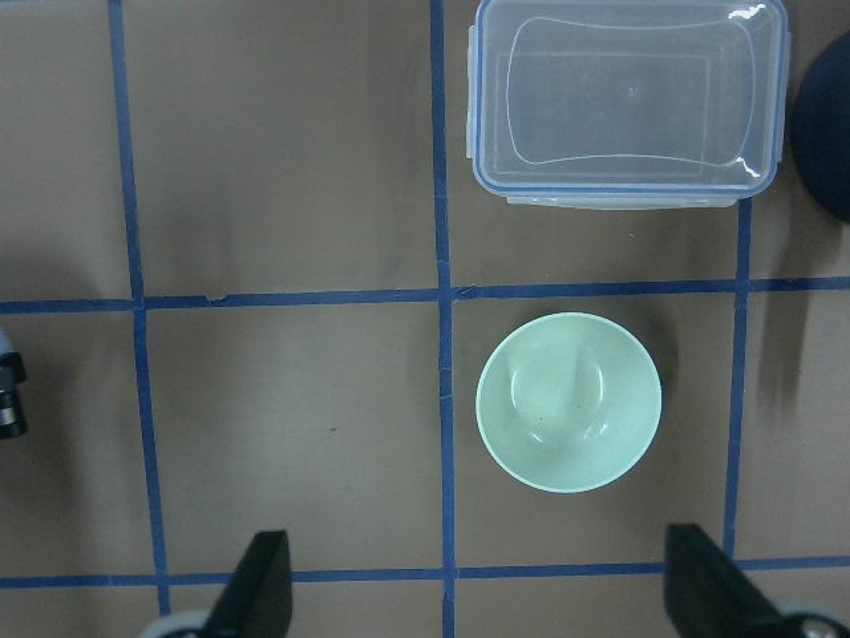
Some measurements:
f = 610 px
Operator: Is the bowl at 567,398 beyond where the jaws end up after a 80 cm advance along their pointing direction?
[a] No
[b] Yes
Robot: [a]
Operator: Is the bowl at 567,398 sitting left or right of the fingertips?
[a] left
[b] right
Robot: [b]
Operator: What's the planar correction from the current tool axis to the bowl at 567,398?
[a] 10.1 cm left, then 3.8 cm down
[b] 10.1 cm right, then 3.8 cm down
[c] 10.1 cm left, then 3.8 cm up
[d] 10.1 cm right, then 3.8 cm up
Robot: [b]
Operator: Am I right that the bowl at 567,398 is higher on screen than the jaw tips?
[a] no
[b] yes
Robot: [b]
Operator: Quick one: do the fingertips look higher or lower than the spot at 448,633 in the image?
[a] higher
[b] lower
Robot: [a]
